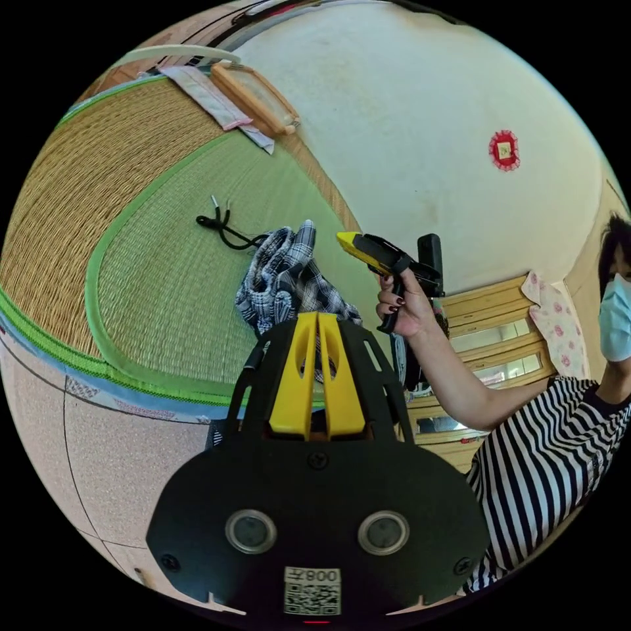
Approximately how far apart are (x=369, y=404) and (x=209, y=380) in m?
0.205

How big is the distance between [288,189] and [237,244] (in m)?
0.339

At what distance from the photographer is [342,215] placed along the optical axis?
0.872m

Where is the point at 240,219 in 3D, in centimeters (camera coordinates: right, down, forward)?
(-14.6, -19.4, 30.0)

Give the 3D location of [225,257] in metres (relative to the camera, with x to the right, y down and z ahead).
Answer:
(-0.145, -0.101, 0.261)

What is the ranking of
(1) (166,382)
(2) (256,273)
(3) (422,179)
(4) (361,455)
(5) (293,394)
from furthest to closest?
(3) (422,179) > (2) (256,273) > (1) (166,382) > (5) (293,394) > (4) (361,455)

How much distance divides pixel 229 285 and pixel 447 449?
7.907ft

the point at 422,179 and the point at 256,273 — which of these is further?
the point at 422,179

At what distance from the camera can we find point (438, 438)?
156.6 cm

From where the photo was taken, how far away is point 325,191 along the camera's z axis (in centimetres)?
76.4

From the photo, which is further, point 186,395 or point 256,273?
point 256,273

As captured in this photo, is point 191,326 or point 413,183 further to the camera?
point 413,183

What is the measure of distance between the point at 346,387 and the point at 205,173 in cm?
40.3

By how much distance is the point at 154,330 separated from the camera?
155mm

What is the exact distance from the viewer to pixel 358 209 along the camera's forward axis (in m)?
1.094

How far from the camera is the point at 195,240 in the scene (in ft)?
0.712

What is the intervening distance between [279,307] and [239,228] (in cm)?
19.4

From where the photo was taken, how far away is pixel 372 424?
0.062 m

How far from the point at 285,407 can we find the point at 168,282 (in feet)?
0.711

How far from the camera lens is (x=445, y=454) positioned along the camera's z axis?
141.1 centimetres

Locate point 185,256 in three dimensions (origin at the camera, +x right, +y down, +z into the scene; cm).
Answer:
(-17.8, -8.9, 20.1)

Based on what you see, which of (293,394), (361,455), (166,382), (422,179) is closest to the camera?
(361,455)

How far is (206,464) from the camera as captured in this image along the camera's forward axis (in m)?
0.042
